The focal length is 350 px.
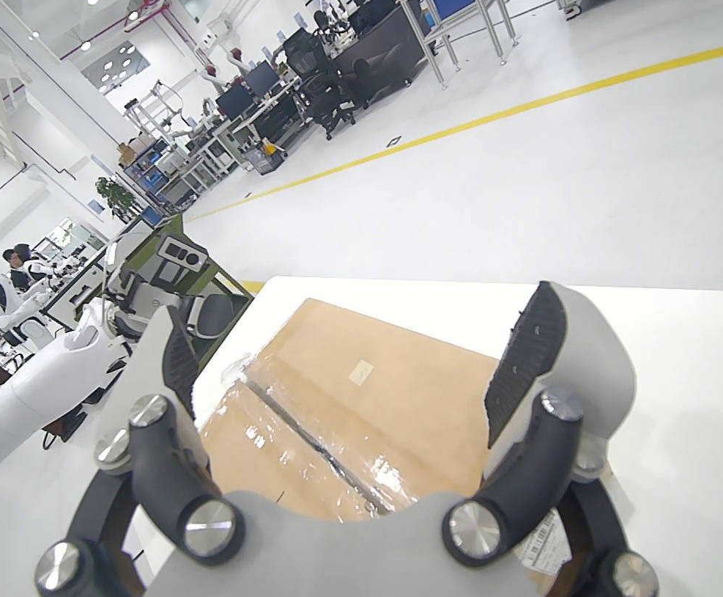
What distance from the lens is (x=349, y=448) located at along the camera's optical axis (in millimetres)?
265

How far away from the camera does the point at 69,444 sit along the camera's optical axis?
2.544 meters

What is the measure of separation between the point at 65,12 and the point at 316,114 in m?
4.577

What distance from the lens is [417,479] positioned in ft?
0.727

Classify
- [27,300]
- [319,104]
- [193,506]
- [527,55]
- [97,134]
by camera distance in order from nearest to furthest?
1. [193,506]
2. [27,300]
3. [527,55]
4. [319,104]
5. [97,134]

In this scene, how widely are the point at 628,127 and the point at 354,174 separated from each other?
198.5 centimetres

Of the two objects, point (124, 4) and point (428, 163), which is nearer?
point (428, 163)

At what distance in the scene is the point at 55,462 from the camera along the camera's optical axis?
8.039ft

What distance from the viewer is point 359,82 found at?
3.946 meters

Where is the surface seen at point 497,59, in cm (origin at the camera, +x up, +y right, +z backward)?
(208.9, 118.8, -290.3)

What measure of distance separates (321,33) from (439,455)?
4.685 metres

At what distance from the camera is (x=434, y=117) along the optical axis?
9.211ft

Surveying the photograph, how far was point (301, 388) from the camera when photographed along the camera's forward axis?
0.334 m

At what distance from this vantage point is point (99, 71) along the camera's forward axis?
553.1 centimetres

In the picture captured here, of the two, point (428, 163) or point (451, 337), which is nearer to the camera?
point (451, 337)

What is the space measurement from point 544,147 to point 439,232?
2.276ft

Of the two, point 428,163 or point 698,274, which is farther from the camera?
point 428,163

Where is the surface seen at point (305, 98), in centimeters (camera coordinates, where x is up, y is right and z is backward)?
(244.7, -69.9, -416.5)

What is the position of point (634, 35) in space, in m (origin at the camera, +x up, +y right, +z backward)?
(1.602, 1.670, -1.917)

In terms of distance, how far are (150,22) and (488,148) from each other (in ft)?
22.589

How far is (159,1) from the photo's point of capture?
5.533 meters

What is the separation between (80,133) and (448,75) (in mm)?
5453

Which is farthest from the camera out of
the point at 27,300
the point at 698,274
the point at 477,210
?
the point at 27,300
